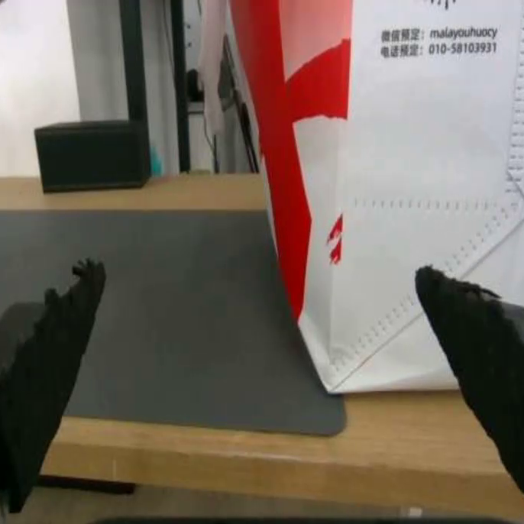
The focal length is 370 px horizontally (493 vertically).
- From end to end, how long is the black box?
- 22.1 centimetres.
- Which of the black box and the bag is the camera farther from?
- The black box.
